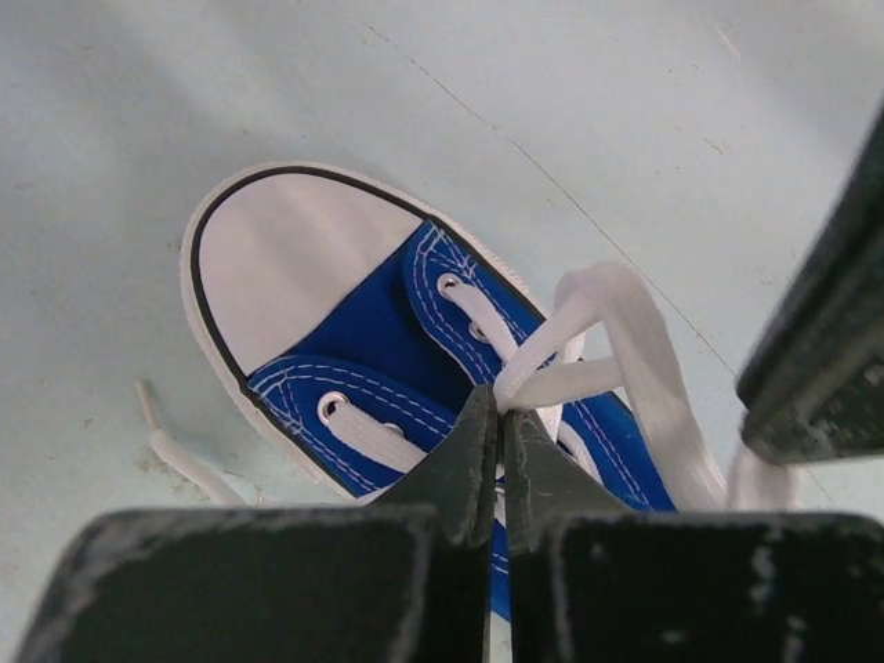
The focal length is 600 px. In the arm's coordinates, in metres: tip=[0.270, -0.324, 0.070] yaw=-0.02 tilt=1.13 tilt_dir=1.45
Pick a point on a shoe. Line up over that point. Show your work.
Shoe: at (359, 311)
Spot straight below the gripper: (502, 403)
Offset right in the picture: about -0.037 m
Offset up in the picture: about 0.028 m
Picture right, in the arm's axes = (cos(yaw), sin(yaw)) = (cos(-0.02), sin(-0.02)) = (1.000, -0.020)
Picture up, in the arm's axes = (-sin(yaw), cos(yaw)) = (0.020, 1.000)
Move = offset right * picture right + offset up * picture up = -0.037 * (1.000, -0.020) + 0.028 * (0.020, 1.000) = (-0.036, 0.029) m
Goal = tip + move = (0.270, -0.324) + (-0.036, 0.029) = (0.234, -0.295) m
Length of the move = sqrt((-0.036)^2 + 0.029^2) = 0.046 m
Already lined up (within 0.02 m)? 0.046 >= 0.02, so no
